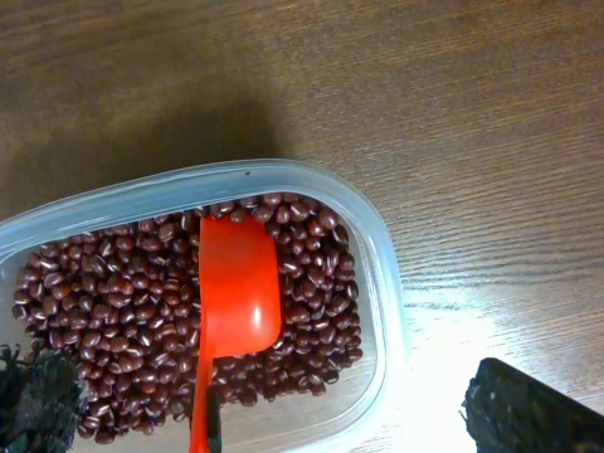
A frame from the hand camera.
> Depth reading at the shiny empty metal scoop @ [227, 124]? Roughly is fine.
I don't see any shiny empty metal scoop in this image.
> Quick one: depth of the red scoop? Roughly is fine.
approx. 14 cm
